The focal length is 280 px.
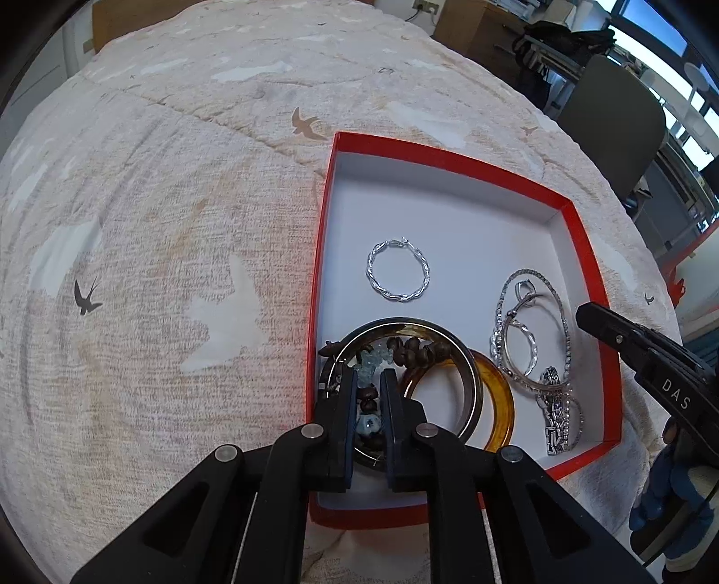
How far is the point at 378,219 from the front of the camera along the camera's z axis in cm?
17.2

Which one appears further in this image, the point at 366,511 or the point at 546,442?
the point at 546,442

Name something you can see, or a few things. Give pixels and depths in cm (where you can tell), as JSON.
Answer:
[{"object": "red box", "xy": [584, 251], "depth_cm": 17.3}, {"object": "grey office chair", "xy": [611, 117]}, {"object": "amber bangle", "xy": [501, 399]}, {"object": "dark bangle", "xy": [472, 364]}, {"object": "twisted silver hoop", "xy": [398, 274]}]

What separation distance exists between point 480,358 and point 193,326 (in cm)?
15.3

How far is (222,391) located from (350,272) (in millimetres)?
91

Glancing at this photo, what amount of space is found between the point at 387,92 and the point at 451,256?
257 millimetres

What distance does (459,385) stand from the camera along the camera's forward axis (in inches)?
5.57

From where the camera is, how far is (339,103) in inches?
9.37

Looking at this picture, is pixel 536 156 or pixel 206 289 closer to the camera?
pixel 206 289

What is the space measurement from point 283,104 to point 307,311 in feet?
0.736

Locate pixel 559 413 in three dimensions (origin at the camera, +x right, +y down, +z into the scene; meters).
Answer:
(0.133, 0.073, 0.146)

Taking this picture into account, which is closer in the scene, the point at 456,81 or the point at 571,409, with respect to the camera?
the point at 571,409

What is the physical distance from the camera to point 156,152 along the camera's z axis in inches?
6.31

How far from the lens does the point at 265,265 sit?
5.46 inches

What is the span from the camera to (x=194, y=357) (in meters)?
0.113

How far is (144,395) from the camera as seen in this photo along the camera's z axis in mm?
99

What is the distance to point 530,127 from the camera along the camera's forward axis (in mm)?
325

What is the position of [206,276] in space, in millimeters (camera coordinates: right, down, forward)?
(-85, -16, 129)
